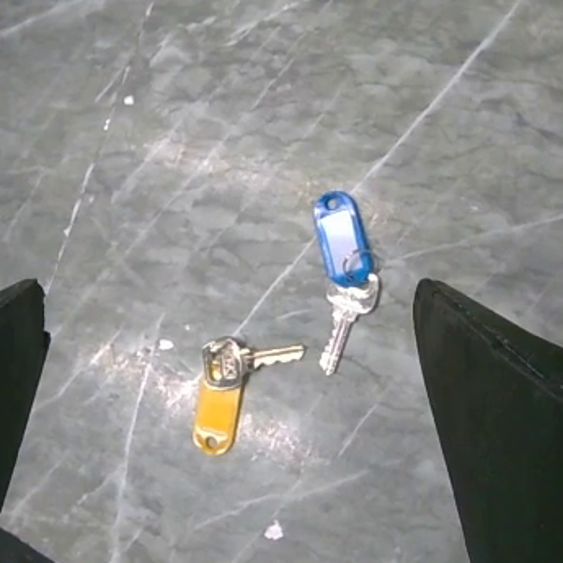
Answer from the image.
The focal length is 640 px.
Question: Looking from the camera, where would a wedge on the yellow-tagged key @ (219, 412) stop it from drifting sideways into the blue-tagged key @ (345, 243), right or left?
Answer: right

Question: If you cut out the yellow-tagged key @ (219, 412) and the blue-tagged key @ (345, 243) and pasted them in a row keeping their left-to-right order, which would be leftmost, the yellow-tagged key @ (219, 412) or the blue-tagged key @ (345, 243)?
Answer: the yellow-tagged key

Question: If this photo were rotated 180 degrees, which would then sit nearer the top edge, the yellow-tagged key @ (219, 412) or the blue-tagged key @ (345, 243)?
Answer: the yellow-tagged key

